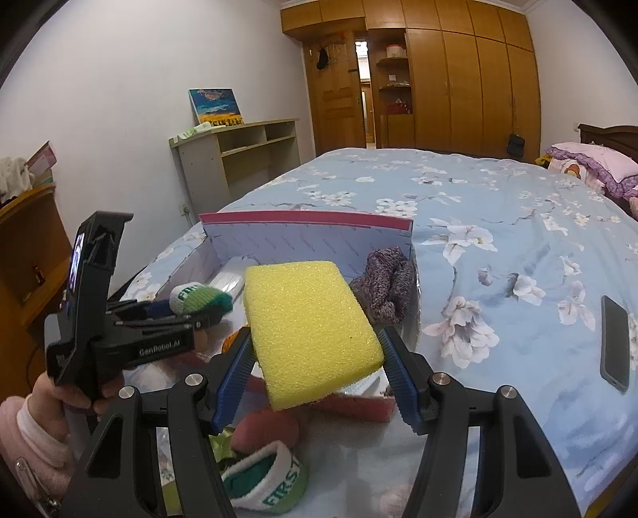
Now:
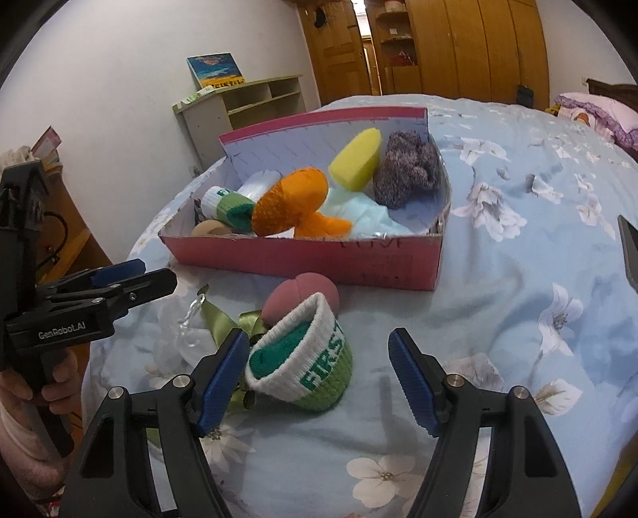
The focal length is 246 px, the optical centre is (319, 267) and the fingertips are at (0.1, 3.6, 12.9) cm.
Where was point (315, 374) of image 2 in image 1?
[274, 497]
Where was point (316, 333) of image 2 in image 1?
[275, 474]
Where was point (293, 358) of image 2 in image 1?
[257, 491]
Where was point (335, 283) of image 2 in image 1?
[297, 412]
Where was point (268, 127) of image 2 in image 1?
[248, 217]
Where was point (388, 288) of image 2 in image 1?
[345, 418]
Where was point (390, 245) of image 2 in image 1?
[347, 400]
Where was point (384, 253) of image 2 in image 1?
[341, 402]
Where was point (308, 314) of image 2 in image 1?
[269, 454]
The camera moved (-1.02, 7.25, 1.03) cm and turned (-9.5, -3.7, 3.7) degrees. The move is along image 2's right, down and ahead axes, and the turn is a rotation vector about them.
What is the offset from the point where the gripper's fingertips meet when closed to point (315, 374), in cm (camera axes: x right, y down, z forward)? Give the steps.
Same point in image 1: (274, 497)
Lens distortion: too large to triangulate
Depth by eye ≈ 11.1 cm
Right of the camera ≈ -0.2 cm
Down from the camera ≈ 5.2 cm
From the fingertips = (right, down, depth) - fingertips = (-0.2, 5.2, 11.1) - (0.1, 3.6, 12.9) = (-0.3, 1.6, -1.8) cm
Is that point where the fingertips would close? maybe
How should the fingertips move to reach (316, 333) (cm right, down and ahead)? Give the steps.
Same point in image 1: (275, 474)
Lens distortion: too large to triangulate
Depth by eye ≈ 11.6 cm
Right of the camera = (x - centre x) × depth / focal length = (316 - 319) × 11.6 / 246 = -0.1 cm
Down from the camera = (y - centre y) × depth / focal length = (333 - 267) × 11.6 / 246 = 3.1 cm
From the fingertips = (right, down, depth) - fingertips = (-0.1, 3.1, 11.6) - (0.1, 3.6, 12.9) = (-0.2, -0.5, -1.3) cm
Is that point where the fingertips would close? yes
